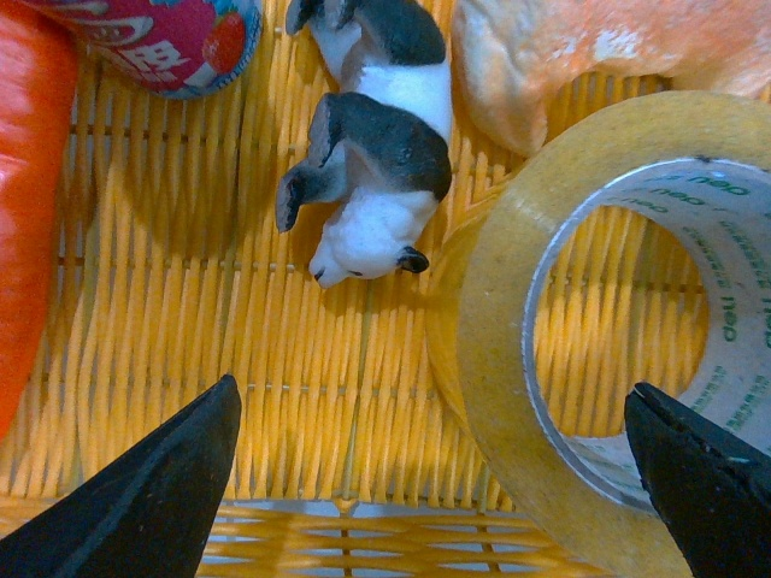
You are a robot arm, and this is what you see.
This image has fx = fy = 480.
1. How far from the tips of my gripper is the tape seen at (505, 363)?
The gap is 1.9 cm.
